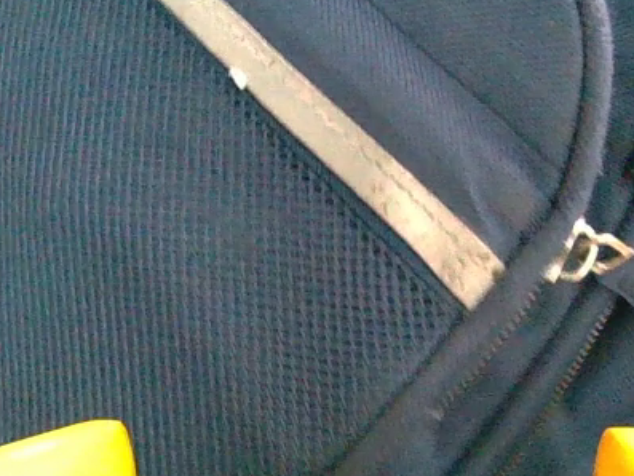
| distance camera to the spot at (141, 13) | 0.13 meters |
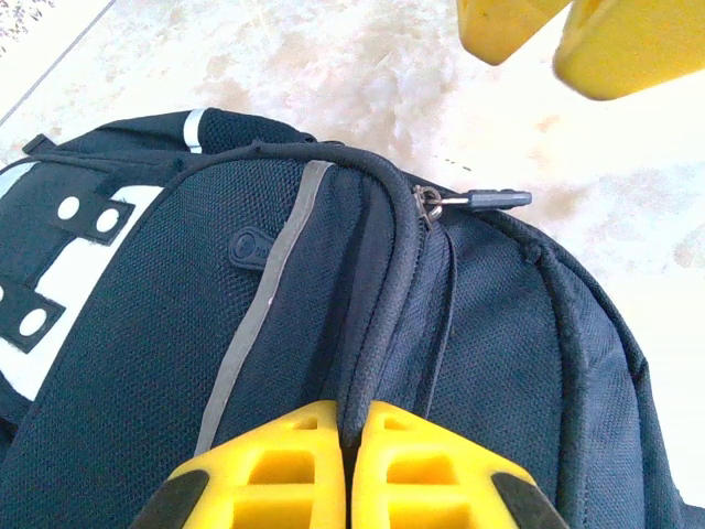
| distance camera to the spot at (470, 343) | 0.10 meters |
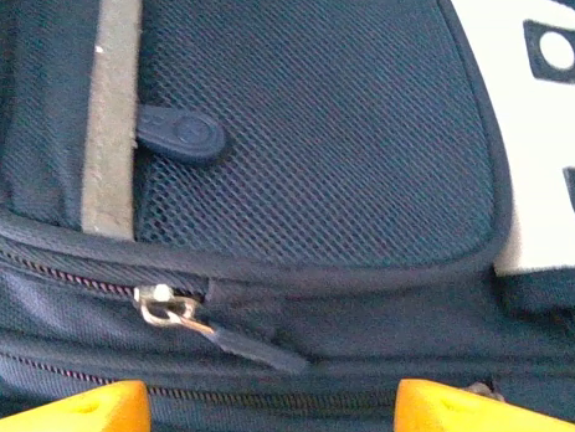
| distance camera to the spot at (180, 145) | 0.11 meters |
